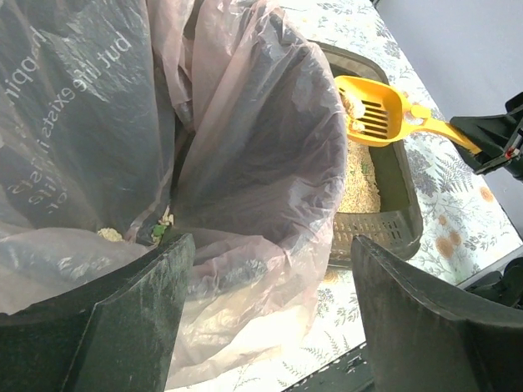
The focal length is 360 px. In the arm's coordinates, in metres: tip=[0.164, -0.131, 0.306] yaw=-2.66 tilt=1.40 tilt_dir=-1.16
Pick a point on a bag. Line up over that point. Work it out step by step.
Bag: at (66, 74)
Going straight down, the gripper lands at: (249, 261)
Error right in the picture ≈ -0.121 m
Error up in the picture ≈ 0.142 m
Picture right, in the arm's axes = (cos(yaw), sin(yaw)) = (cos(-2.66), sin(-2.66)) = (-0.886, -0.463)
Picture up, in the arm's axes = (-sin(yaw), cos(yaw)) = (0.463, -0.886)
Move = error right · picture right + error up · picture up = -0.121 · (-0.886, -0.463) + 0.142 · (0.463, -0.886) = (0.173, -0.070) m
Goal = tip + move = (0.164, -0.131) + (0.173, -0.070) = (0.337, -0.201) m
Distance to move = √(0.173² + (-0.070)²) = 0.187 m
Lined up already (within 0.02 m)? 0.187 ≥ 0.02, so no
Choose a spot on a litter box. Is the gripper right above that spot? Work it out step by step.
Litter box: at (392, 227)
Going straight down, the gripper lands at: (249, 261)
Error right in the picture ≈ 0.274 m
Error up in the picture ≈ 0.151 m
Picture right, in the arm's axes = (cos(yaw), sin(yaw)) = (cos(-2.66), sin(-2.66)) = (-0.886, -0.463)
Picture up, in the arm's axes = (-sin(yaw), cos(yaw)) = (0.463, -0.886)
Move = error right · picture right + error up · picture up = 0.274 · (-0.886, -0.463) + 0.151 · (0.463, -0.886) = (-0.173, -0.261) m
Goal = tip + move = (0.164, -0.131) + (-0.173, -0.261) = (-0.009, -0.392) m
Distance to move = √((-0.173)² + (-0.261)²) = 0.313 m
Lined up (within 0.02 m)? 0.313 ≥ 0.02, so no
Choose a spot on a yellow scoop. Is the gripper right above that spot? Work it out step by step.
Yellow scoop: at (383, 127)
Going straight down, the gripper lands at: (249, 261)
Error right in the picture ≈ 0.237 m
Error up in the picture ≈ 0.274 m
Picture right, in the arm's axes = (cos(yaw), sin(yaw)) = (cos(-2.66), sin(-2.66)) = (-0.886, -0.463)
Picture up, in the arm's axes = (-sin(yaw), cos(yaw)) = (0.463, -0.886)
Move = error right · picture right + error up · picture up = 0.237 · (-0.886, -0.463) + 0.274 · (0.463, -0.886) = (-0.083, -0.352) m
Goal = tip + move = (0.164, -0.131) + (-0.083, -0.352) = (0.081, -0.483) m
Distance to move = √((-0.083)² + (-0.352)²) = 0.362 m
Lined up (within 0.02 m)? 0.362 ≥ 0.02, so no
